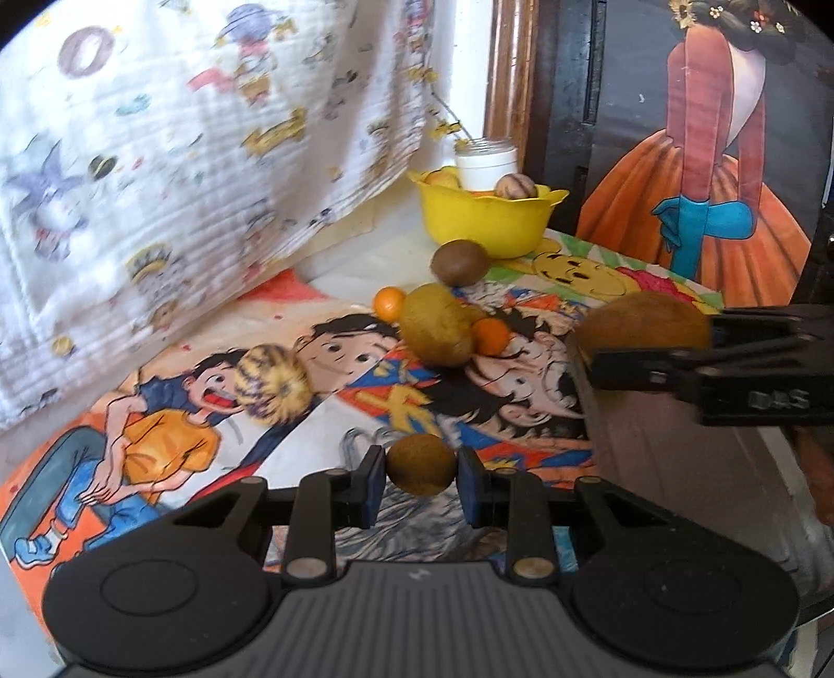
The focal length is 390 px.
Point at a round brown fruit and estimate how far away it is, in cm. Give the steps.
Pixel: (460, 262)
Opposite edges: (446, 243), (474, 284)
Size in pixels = sqrt((474 - 446)**2 + (284 - 243)**2) = 50 px
Actual size ~ 5.4 cm
Depth = focal length * actual size / size in pixels = 390 * 5.4 / 50 = 42.1 cm
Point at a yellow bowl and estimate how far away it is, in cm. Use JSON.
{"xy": [488, 219], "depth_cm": 43.5}
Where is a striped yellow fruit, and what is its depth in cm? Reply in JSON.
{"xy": [272, 384], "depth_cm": 21.3}
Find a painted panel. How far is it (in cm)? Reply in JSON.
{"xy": [720, 183], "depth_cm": 56.8}
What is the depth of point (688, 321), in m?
0.15
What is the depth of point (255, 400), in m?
0.21
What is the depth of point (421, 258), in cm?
48.5
